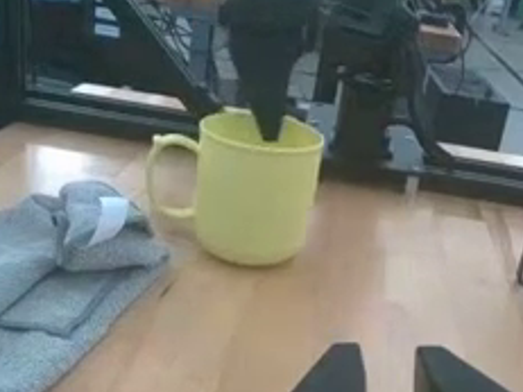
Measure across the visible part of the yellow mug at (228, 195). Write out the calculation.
Actual span: about 10.6 cm
Edges: (218, 258), (242, 112)
Apparent span = sqrt((242 - 218)^2 + (258 - 112)^2) = 148 px
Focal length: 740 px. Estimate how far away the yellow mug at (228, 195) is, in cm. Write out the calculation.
Depth = focal length * actual span / apparent span = 740 * 10.6 / 148 = 53.0 cm
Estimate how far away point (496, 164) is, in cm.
74.8
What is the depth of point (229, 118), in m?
0.527
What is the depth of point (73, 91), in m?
0.735
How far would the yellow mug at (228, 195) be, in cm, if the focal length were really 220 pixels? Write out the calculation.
Depth = focal length * actual span / apparent span = 220 * 10.6 / 148 = 15.8 cm
